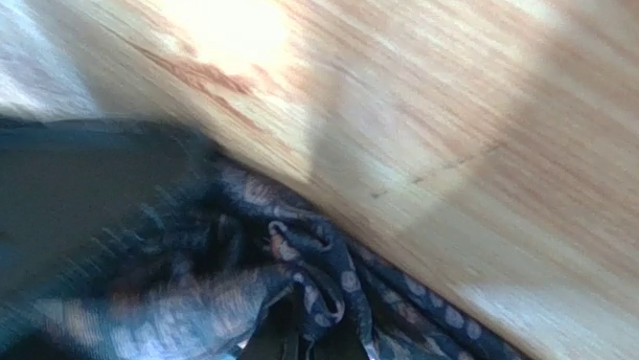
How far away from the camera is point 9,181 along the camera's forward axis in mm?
112

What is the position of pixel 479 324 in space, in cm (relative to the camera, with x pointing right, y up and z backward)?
(2.9, -2.6, -11.9)

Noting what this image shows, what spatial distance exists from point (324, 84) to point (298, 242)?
0.041 metres

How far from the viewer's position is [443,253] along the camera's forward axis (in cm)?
10.5

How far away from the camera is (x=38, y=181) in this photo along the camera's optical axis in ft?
0.367

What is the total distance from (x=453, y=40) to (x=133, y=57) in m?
0.065

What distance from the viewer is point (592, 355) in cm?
10.3

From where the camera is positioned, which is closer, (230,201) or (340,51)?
(340,51)

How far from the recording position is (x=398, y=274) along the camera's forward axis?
12.1 centimetres

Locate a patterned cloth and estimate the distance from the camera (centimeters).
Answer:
[309, 321], 12.4 centimeters

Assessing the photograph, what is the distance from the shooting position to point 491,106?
0.238ft

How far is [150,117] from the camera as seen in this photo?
0.438ft

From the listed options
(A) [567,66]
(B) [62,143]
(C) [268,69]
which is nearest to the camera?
(A) [567,66]

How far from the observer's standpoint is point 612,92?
0.062 meters

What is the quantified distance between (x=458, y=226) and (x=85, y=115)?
97 mm

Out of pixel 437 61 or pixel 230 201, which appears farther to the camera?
pixel 230 201

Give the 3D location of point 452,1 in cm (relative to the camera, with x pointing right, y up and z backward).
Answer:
(1.2, 1.6, -6.4)
